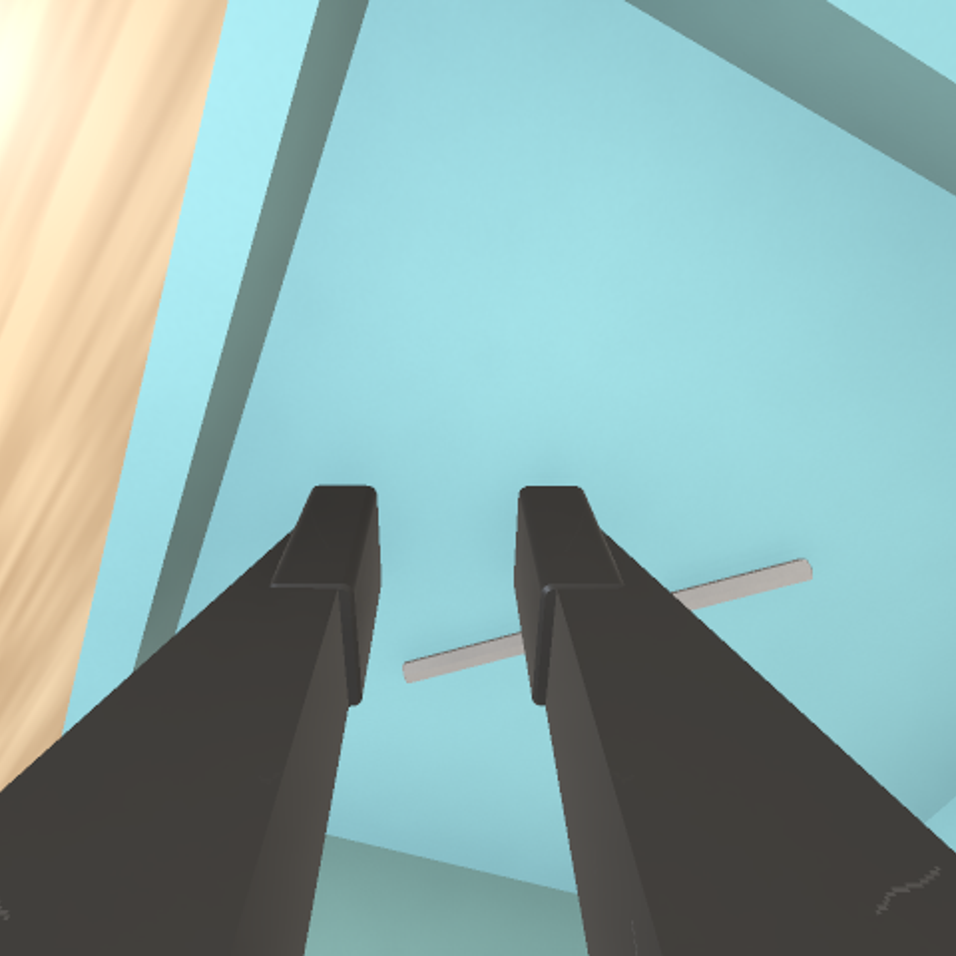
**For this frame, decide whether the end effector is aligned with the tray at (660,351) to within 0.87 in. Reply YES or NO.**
NO

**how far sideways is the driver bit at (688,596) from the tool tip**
Right: 1.7 in

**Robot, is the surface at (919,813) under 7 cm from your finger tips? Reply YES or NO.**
NO

